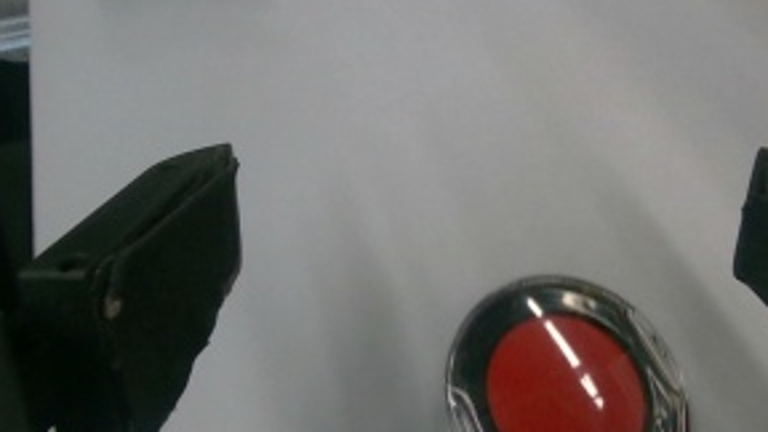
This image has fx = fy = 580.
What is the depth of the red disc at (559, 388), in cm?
15.0
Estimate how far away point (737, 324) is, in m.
0.167
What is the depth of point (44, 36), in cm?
23.5
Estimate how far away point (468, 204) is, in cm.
19.0
